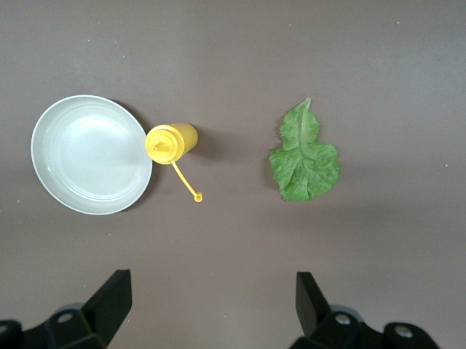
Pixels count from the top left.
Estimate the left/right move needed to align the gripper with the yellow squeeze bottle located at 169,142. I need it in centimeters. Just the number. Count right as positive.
-6.3

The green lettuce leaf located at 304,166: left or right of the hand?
right

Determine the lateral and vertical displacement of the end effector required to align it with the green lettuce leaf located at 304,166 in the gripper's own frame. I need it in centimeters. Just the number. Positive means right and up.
13.0, 3.9

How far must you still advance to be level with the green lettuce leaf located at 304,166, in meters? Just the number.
0.309

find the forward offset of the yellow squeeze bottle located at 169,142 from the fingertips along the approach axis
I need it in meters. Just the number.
0.172

